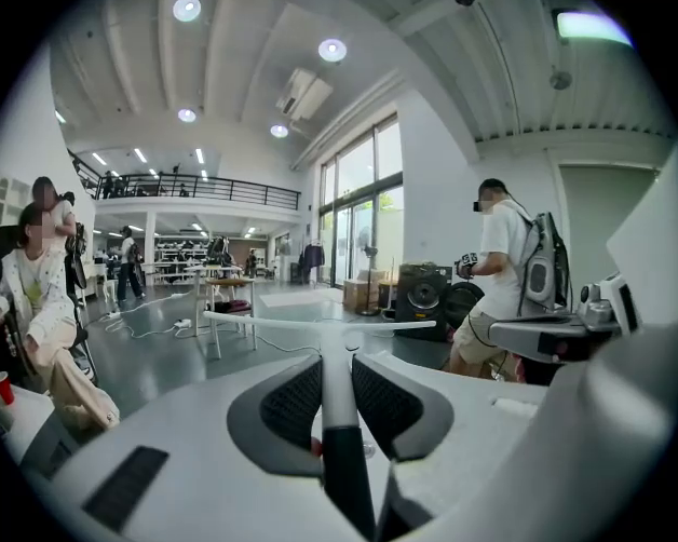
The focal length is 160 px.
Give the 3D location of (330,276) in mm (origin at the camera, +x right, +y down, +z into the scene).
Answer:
(-234, 172, 4689)

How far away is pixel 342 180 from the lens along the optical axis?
4.225m

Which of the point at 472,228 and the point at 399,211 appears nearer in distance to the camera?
the point at 472,228

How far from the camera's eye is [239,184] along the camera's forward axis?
4395 mm

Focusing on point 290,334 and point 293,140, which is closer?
point 290,334

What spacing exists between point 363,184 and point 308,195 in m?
2.244

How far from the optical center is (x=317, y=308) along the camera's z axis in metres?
2.734

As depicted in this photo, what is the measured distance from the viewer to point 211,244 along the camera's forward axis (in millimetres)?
1725

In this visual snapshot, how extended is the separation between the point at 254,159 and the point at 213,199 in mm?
1902

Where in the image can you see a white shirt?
(501, 276)

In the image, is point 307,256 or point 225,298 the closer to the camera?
point 225,298

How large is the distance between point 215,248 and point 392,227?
2.978 meters

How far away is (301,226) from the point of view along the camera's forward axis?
17.955ft

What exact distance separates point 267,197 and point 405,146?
4408mm

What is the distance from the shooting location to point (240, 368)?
1039mm

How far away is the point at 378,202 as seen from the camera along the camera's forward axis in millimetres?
3322

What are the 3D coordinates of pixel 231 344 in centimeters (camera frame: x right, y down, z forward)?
(-104.3, 71.6, 134.0)

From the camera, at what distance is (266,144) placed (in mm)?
4487
